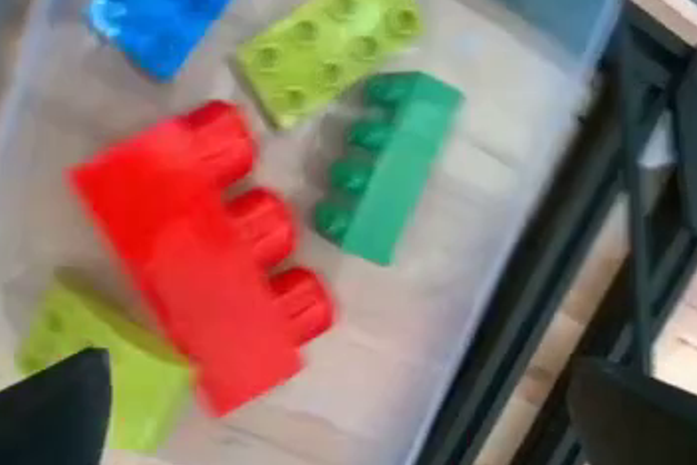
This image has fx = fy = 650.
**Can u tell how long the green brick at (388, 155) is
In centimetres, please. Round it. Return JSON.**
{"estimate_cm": 6}

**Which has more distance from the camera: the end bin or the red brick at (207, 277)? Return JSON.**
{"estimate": "end bin"}

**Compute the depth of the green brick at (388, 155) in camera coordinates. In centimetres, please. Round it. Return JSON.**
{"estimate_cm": 21}

